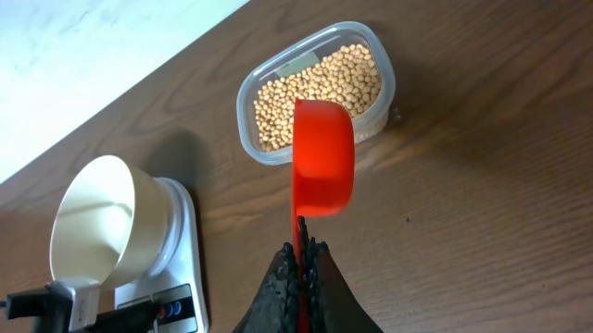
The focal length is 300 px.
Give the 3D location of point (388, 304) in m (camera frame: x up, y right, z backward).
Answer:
(-0.127, 0.086, -0.271)

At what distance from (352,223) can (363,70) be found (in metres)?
0.151

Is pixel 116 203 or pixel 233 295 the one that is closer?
pixel 233 295

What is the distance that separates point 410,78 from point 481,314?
0.753 ft

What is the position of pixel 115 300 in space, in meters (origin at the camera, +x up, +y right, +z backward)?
(-0.189, -0.249, -0.416)

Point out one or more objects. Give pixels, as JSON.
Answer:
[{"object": "red scoop", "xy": [322, 158]}, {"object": "clear tub", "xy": [243, 120]}]

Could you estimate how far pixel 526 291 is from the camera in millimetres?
228

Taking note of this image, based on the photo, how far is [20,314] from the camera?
26.8cm

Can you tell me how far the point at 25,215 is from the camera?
67.0 cm

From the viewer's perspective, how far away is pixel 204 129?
45.6cm

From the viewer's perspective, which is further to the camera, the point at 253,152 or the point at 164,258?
the point at 164,258

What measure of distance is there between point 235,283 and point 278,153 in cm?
17.5

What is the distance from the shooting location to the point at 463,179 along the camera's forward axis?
0.270 meters

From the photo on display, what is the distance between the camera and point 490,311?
0.771 feet

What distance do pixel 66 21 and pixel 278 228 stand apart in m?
0.447

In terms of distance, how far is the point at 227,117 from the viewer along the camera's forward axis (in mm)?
438

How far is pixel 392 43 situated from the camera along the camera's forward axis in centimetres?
34.3

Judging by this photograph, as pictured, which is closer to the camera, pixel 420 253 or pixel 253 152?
pixel 420 253
